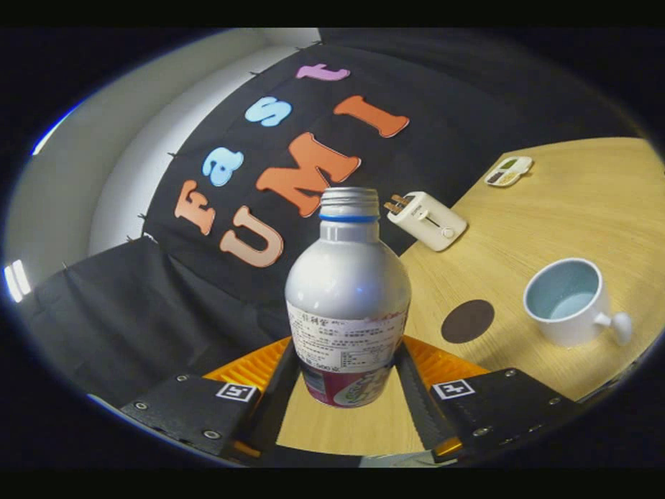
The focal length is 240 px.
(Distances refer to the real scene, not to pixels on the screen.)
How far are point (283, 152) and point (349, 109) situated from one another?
0.305 metres

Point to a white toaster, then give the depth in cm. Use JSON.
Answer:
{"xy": [427, 219], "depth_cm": 53.1}

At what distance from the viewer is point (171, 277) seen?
3.418 feet

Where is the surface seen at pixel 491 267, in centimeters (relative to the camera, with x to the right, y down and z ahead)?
(27.9, 3.3, 34.6)

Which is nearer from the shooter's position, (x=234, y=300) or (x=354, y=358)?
(x=354, y=358)

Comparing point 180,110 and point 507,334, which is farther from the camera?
point 180,110

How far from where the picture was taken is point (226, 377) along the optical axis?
0.084m

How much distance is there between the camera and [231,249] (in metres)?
1.066

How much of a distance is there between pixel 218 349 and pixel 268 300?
0.390 m

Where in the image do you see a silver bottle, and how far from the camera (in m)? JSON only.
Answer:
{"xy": [347, 291], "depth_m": 0.090}

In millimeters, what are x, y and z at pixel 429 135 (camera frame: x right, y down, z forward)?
(330, -454, 673)

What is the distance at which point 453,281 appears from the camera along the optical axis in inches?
16.97

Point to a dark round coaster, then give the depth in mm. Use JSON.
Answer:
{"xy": [467, 321], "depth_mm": 318}

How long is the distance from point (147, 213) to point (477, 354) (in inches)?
63.46

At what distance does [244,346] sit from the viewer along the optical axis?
100.1 centimetres

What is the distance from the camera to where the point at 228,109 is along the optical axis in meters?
0.749

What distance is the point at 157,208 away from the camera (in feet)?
3.443

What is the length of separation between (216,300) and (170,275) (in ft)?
1.030

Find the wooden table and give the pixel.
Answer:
(562, 205)

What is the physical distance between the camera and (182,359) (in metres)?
0.786

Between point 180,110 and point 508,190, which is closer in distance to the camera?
point 508,190

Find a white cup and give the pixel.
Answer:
[568, 302]
